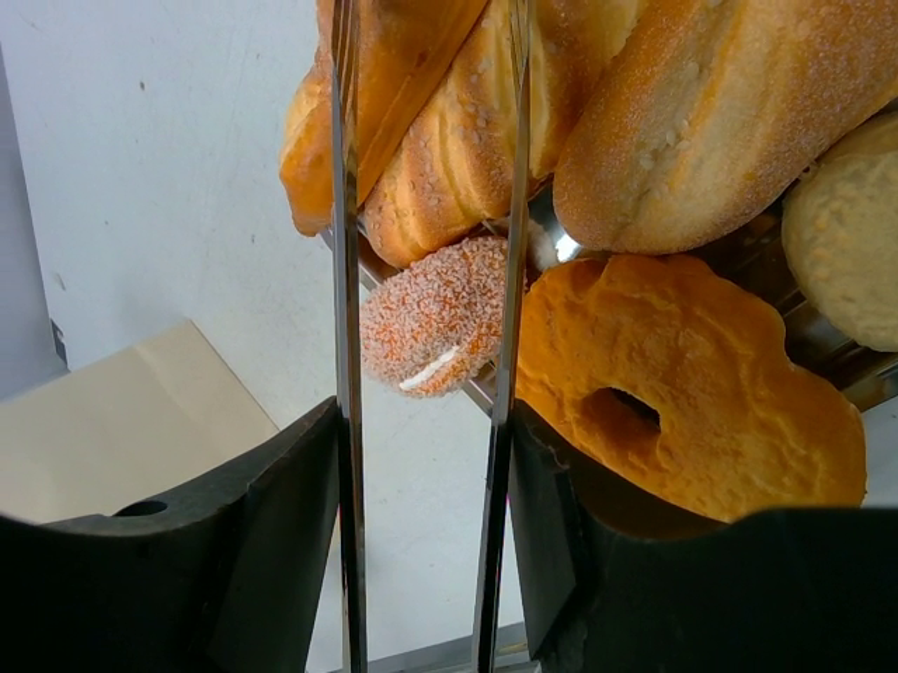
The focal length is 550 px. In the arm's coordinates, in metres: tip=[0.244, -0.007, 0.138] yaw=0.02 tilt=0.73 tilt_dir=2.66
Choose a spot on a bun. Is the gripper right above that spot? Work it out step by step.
Bun: at (724, 94)
Spot straight below the gripper: (576, 294)
Error right in the picture ≈ 0.038 m
Error up in the picture ≈ 0.074 m
Picture right, in the arm's axes = (cos(yaw), sin(yaw)) = (cos(0.02), sin(0.02)) = (1.000, 0.020)
Picture up, in the arm's axes = (-sin(yaw), cos(yaw)) = (-0.020, 1.000)
Move = error right * picture right + error up * picture up = 0.038 * (1.000, 0.020) + 0.074 * (-0.020, 1.000) = (0.037, 0.075) m
Goal = tip + move = (0.244, -0.007) + (0.037, 0.075) = (0.281, 0.068) m
Length of the move = sqrt(0.037^2 + 0.075^2) = 0.084 m
Lined up (within 0.02 m)? 0.084 >= 0.02, so no
